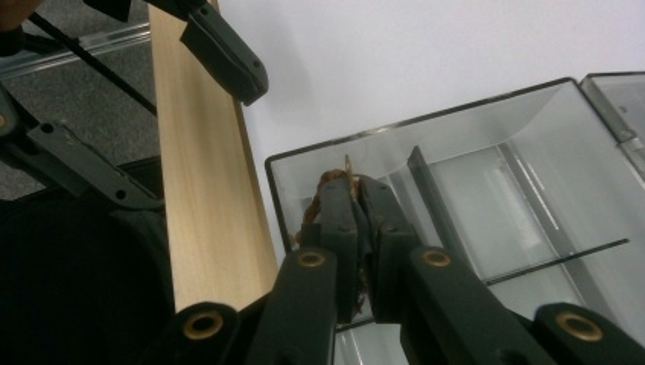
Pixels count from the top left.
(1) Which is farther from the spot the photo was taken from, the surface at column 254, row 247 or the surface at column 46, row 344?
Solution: The surface at column 46, row 344
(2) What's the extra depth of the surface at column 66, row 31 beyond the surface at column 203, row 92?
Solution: Roughly 88.1 centimeters
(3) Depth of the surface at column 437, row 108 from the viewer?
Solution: Roughly 17.7 centimeters
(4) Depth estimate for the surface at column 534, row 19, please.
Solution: Roughly 19.8 centimeters
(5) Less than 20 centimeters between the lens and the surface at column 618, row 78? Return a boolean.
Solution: True
